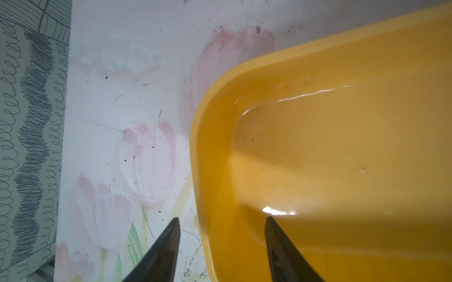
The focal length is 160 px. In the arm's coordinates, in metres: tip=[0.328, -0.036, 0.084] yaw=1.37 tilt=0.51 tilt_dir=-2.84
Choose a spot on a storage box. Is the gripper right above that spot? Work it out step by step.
Storage box: pixel (318, 146)
Spot straight below the gripper: (240, 188)
Offset right in the picture ≈ 0.070 m
Offset up in the picture ≈ 0.041 m
Picture right, in the arm's axes = (cos(yaw), sin(yaw)) = (cos(1.37), sin(1.37)) = (0.199, 0.980)
Picture up, in the arm's axes = (-sin(yaw), cos(yaw)) = (-0.980, 0.199)
Move = offset right * picture right + offset up * picture up = 0.070 * (0.199, 0.980) + 0.041 * (-0.980, 0.199) = (-0.026, 0.077) m
Target = tip + move = (0.328, -0.036) + (-0.026, 0.077) = (0.302, 0.041) m
Length of the move = sqrt((-0.026)^2 + 0.077^2) = 0.081 m
Lined up (within 0.02 m)? 0.081 >= 0.02, so no
